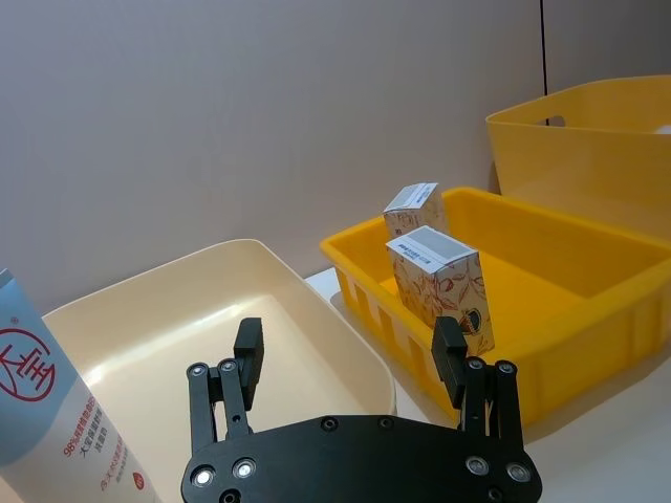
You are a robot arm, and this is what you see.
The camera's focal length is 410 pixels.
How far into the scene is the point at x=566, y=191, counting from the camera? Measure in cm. 43.3
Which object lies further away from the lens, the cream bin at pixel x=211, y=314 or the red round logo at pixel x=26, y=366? cream bin
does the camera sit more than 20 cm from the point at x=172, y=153 Yes.
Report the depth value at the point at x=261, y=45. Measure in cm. 41.5
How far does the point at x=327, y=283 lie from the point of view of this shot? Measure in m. 0.490
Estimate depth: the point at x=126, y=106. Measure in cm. 39.0
